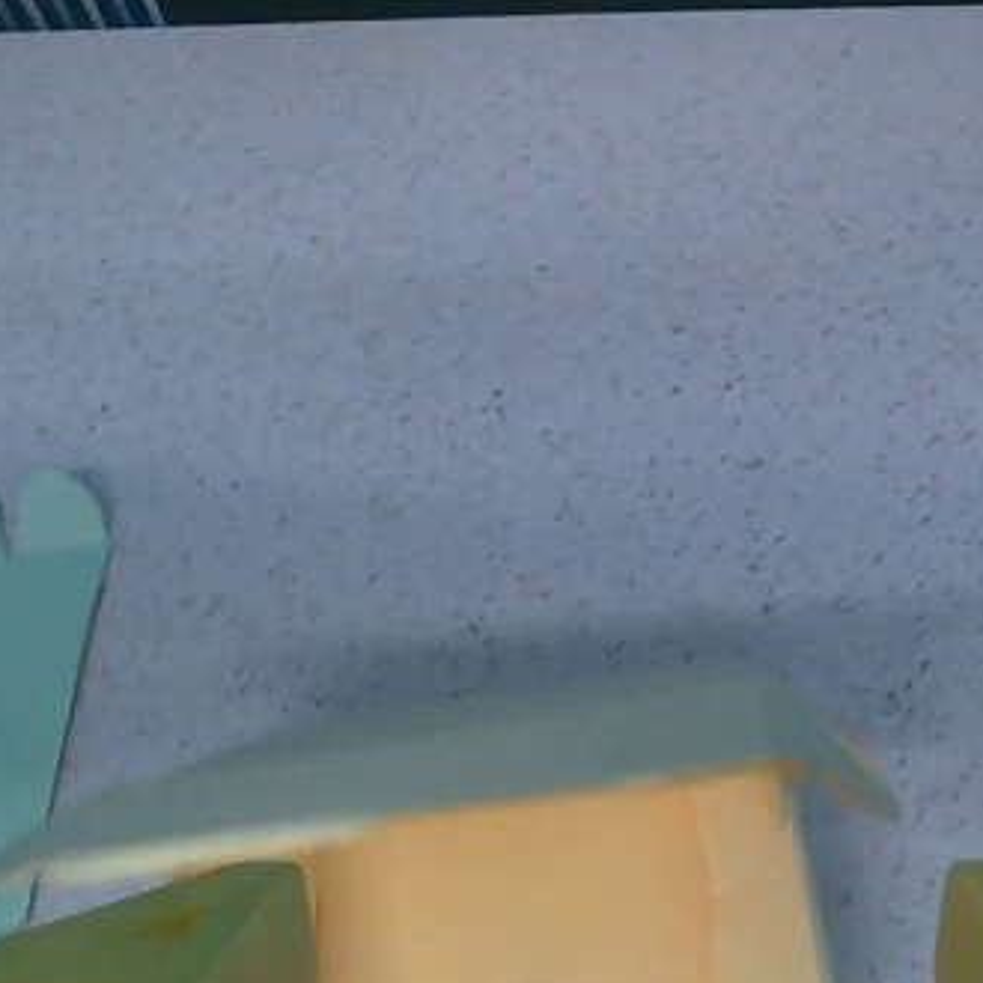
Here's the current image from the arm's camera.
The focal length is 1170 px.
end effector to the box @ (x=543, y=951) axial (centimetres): 18.1
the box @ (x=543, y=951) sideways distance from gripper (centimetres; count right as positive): -2.1
